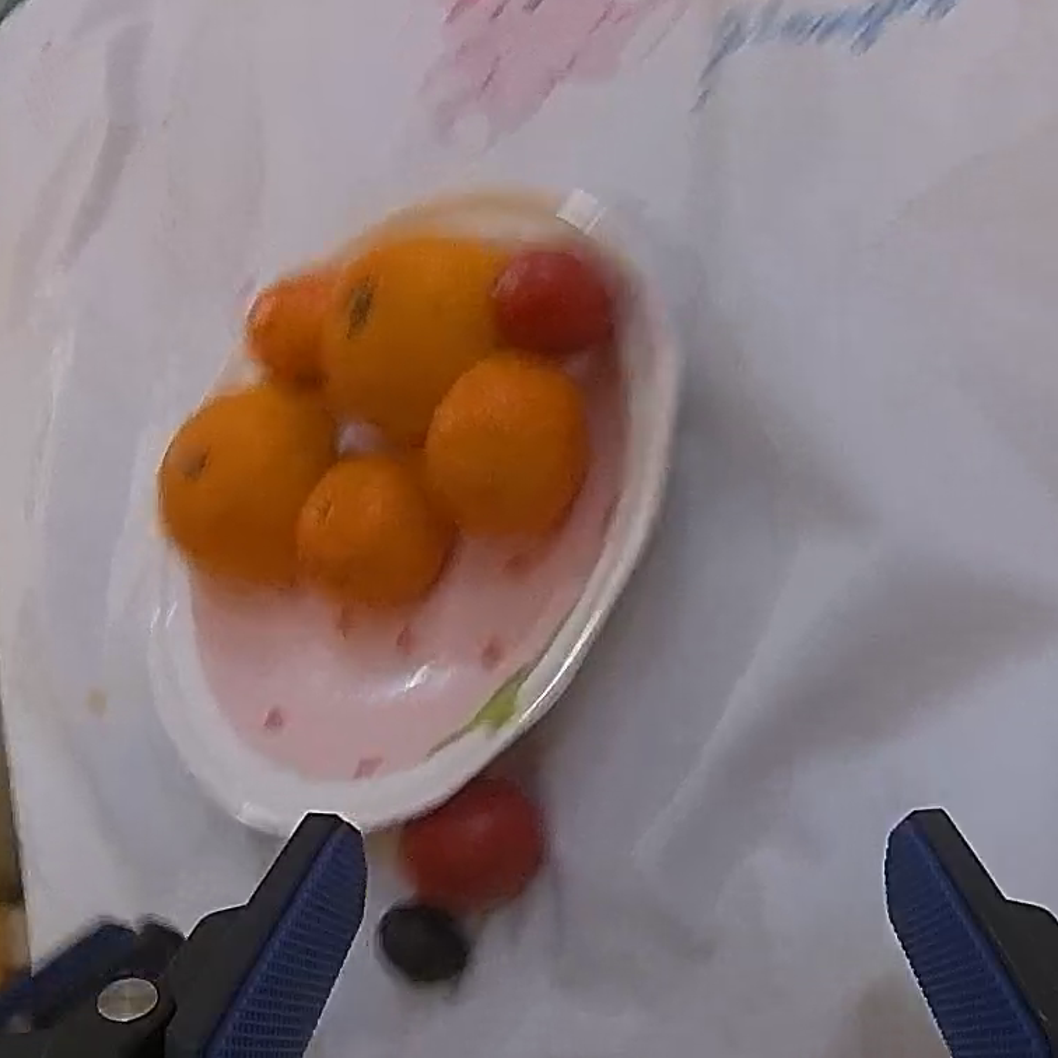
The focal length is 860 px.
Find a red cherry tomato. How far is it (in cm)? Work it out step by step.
Pixel: (468, 854)
Opposite edges: (445, 802), (509, 899)
Apparent size = √((509 − 445)² + (899 − 802)²) = 116 px
Real size ≈ 2.7 cm
Distance = focal length × real size ÷ apparent size = 860 × 2.7 ÷ 116 = 20.0 cm
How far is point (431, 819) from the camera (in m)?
0.195
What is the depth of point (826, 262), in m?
0.188
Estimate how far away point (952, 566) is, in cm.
16.4
